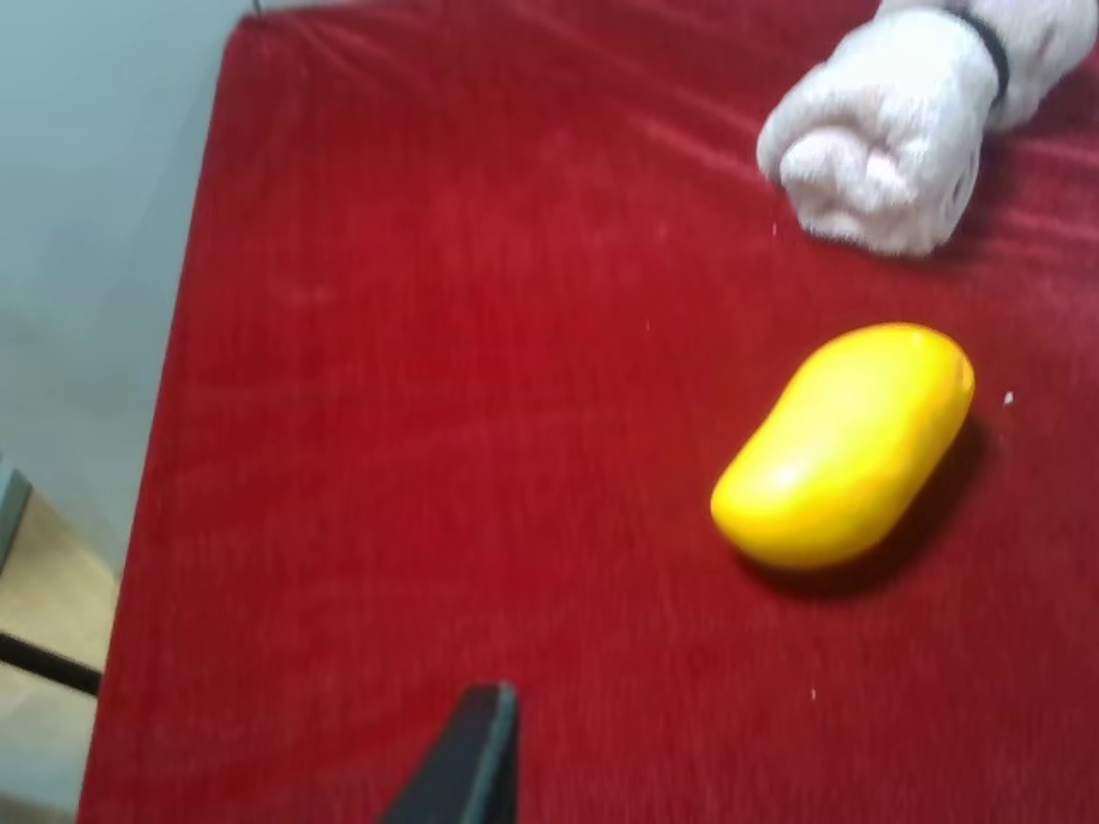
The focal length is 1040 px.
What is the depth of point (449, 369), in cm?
42.6
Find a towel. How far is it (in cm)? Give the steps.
Location: (871, 145)
Edges: (784, 97), (980, 150)
Span in pixels = √((980 - 784)² + (150 - 97)²) = 203 px
Physical span ≈ 8.6 cm
Distance = focal length × physical span / span in pixels = 1040 × 8.6 / 203 = 44.1 cm
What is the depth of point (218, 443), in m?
0.409
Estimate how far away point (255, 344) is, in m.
0.436
